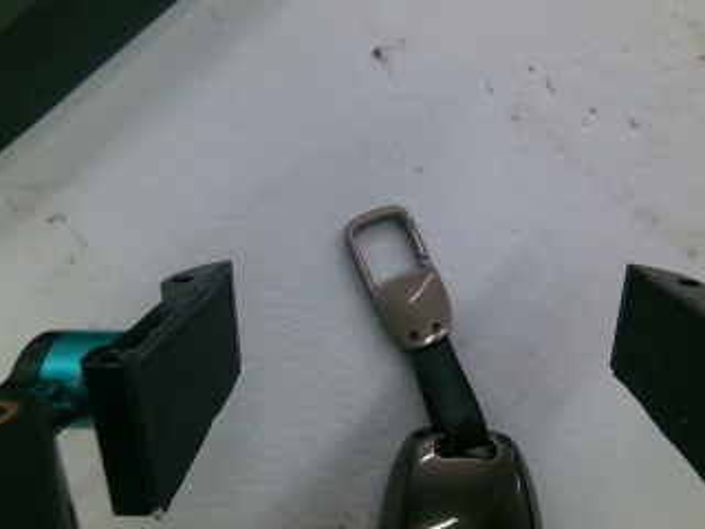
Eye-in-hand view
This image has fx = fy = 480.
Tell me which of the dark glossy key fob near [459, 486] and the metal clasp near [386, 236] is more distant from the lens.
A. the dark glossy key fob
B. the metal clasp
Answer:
B.
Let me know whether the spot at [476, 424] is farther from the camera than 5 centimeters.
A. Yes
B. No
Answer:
A.
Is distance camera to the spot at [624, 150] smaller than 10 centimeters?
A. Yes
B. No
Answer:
B.
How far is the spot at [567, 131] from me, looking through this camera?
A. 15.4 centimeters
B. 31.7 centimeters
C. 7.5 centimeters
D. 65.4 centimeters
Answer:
A.
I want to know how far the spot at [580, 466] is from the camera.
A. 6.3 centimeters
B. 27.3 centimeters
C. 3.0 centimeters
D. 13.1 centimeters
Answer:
D.
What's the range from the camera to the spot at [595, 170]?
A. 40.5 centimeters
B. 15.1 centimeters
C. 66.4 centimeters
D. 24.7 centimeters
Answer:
B.
